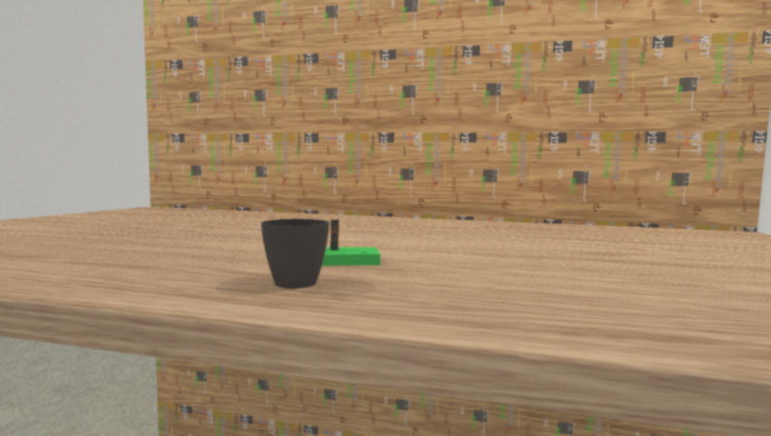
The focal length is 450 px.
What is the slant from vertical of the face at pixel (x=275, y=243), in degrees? Roughly 9 deg
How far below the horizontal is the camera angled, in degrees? Roughly 6 deg
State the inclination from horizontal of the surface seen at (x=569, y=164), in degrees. Roughly 90 deg
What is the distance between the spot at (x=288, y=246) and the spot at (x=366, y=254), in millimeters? Roughly 119 mm
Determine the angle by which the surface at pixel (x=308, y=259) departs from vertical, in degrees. Roughly 13 deg
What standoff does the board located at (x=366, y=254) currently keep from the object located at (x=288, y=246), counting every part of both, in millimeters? Roughly 47 mm
